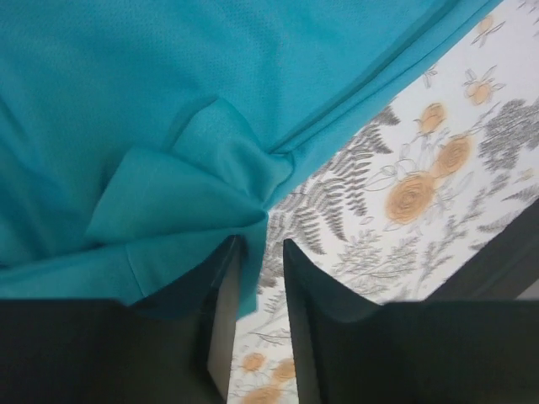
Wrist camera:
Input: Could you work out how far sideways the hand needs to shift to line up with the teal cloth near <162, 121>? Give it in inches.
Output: Something like 1.7 inches left.
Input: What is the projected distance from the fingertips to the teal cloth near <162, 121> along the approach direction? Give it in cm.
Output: I'd say 4.2 centimetres.
